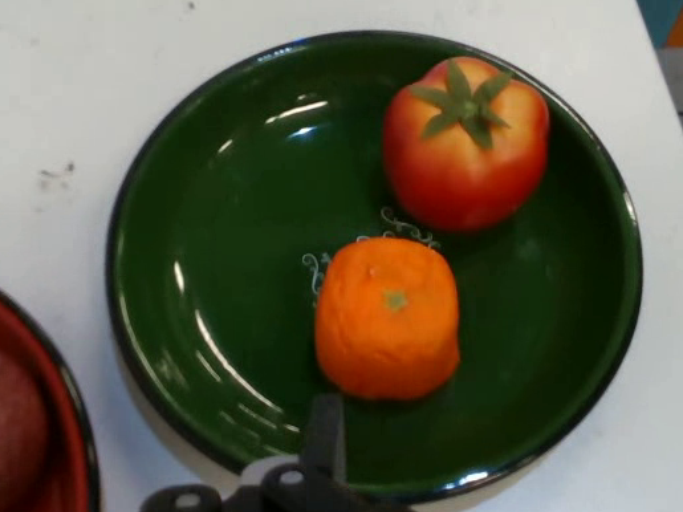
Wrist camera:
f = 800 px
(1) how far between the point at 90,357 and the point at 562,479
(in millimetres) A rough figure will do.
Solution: 204
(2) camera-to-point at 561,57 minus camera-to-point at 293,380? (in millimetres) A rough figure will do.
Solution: 81
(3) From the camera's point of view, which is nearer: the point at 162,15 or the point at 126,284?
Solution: point at 126,284
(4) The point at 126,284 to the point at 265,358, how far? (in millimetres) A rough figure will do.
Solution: 65
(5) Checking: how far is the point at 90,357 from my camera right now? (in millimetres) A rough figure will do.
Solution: 350
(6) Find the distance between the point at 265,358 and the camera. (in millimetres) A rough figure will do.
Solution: 345
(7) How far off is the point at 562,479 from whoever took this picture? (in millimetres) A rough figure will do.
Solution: 319
